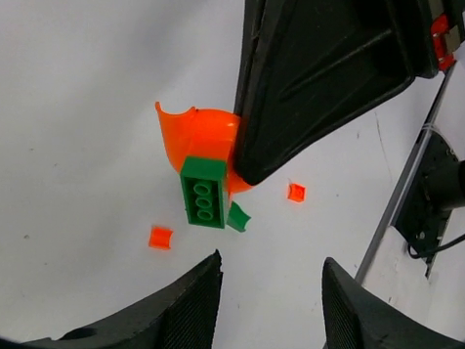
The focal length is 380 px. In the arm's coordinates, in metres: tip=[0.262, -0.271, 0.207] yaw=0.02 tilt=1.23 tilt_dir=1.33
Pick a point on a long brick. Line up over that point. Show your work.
Long brick: pixel (205, 190)
Where the gripper would land: (137, 290)
Error right in the picture ≈ -0.025 m, ignoring height (the point only appears right of the landing spot because of the viewpoint)
Error up in the picture ≈ 0.027 m
Picture right, in the arm's axes = (cos(yaw), sin(yaw)) = (cos(0.02), sin(0.02)) = (1.000, 0.020)
Picture up, in the arm's axes = (-sin(yaw), cos(yaw)) = (-0.020, 1.000)
Move = error right · picture right + error up · picture up = -0.025 · (1.000, 0.020) + 0.027 · (-0.020, 1.000) = (-0.026, 0.026) m
Goal = tip + move = (0.262, -0.271) + (-0.026, 0.026) = (0.236, -0.245) m
Distance to move = √((-0.026)² + 0.026²) = 0.037 m
Already lined up (within 0.02 m)? 0.037 ≥ 0.02, so no
